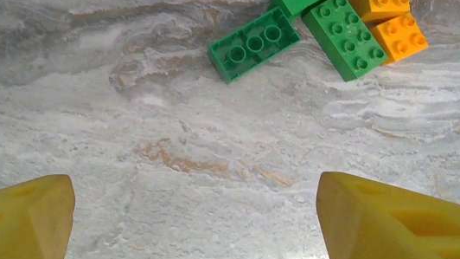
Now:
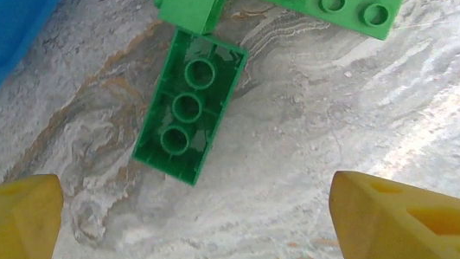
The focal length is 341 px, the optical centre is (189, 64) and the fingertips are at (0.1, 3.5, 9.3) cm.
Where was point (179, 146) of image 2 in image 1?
[237, 58]
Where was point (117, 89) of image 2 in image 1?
[209, 17]
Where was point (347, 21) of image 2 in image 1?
[348, 59]
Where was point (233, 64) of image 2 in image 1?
[292, 40]
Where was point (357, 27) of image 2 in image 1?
[351, 65]
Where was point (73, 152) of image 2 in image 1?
[154, 29]
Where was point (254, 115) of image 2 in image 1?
[270, 80]
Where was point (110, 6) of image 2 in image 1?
out of view
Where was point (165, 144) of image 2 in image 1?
[231, 52]
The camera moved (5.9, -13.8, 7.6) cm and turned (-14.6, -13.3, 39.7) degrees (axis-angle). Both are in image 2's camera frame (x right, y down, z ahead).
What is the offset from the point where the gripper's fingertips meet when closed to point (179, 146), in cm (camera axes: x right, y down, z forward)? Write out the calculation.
Match in image 1: (237, 58)
Lens distortion: small
With the camera's turn undone = (237, 58) rotated by (14.6, 13.3, -39.7) degrees = (272, -89)
Shift in y = -89 - 146 = -235 px
Pixels from centre = -89 - 64 = -153 px
Depth = (focal length * move down - pixels from centre * move ahead) / shift = (341 * (-13.8) - (-153) * 7.6) / (-235) = (-4705.8 - (-1162.8)) / (-235) = -3543 / (-235) = 15.1 cm
Right of the camera = (x - centre x) * depth / focal length = (179 - 189) * 15.1 / 341 = -0.4 cm
Down from the camera = (y - centre y) * depth / focal length = (146 - 64) * 15.1 / 341 = 3.6 cm
From the fingertips = (right, down, depth) - fingertips = (-0.4, 3.6, 15.1) - (0.1, 3.5, 9.3) = (-0.5, 0.1, 5.8) cm
If I closed now, would that point be between the fingertips? no
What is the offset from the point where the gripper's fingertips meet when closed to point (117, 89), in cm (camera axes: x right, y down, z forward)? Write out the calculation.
Match in image 1: (209, 17)
Lens distortion: small
With the camera's turn undone = (209, 17) rotated by (14.6, 13.3, -39.7) degrees = (219, -103)
Shift in y = -103 - 89 = -192 px
Pixels from centre = -103 - 64 = -167 px
Depth = (focal length * move down - pixels from centre * move ahead) / shift = (341 * (-13.8) - (-167) * 7.6) / (-192) = (-4705.8 - (-1269.2)) / (-192) = -3436.6 / (-192) = 17.9 cm
Right of the camera = (x - centre x) * depth / focal length = (117 - 189) * 17.9 / 341 = -3.8 cm
Down from the camera = (y - centre y) * depth / focal length = (89 - 64) * 17.9 / 341 = 1.3 cm
From the fingertips = (right, down, depth) - fingertips = (-3.8, 1.3, 17.9) - (0.1, 3.5, 9.3) = (-3.9, -2.2, 8.6) cm
If I closed now, would that point be between the fingertips? no
